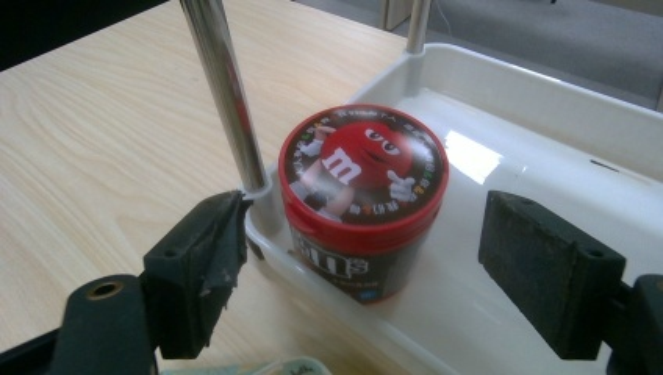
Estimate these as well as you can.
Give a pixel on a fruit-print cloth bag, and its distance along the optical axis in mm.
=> I'd need a view that shows the fruit-print cloth bag, and this one doesn't.
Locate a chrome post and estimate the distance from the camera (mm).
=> (227, 94), 124 millimetres
